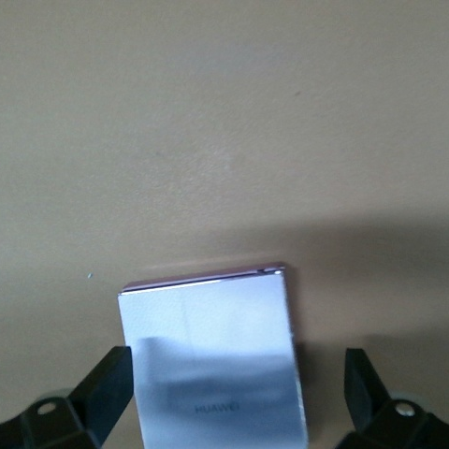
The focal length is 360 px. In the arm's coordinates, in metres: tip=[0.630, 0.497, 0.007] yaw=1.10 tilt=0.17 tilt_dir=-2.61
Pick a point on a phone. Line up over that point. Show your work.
Phone: pixel (207, 336)
Spot straight below the gripper: (243, 357)
Gap right in the picture ≈ -0.013 m
Gap up in the picture ≈ 0.015 m
Picture right, in the arm's axes = (cos(yaw), sin(yaw)) = (cos(1.10), sin(1.10)) = (0.454, 0.891)
Picture up, in the arm's axes = (-sin(yaw), cos(yaw)) = (-0.891, 0.454)
Move = gap right · picture right + gap up · picture up = -0.013 · (0.454, 0.891) + 0.015 · (-0.891, 0.454) = (-0.019, -0.005) m
Goal = tip + move = (0.630, 0.497) + (-0.019, -0.005) = (0.611, 0.492) m
Length of the move = √((-0.019)² + (-0.005)²) = 0.01965 m
Lined up before the move (within 0.02 m)? 0.01965 < 0.02, so yes
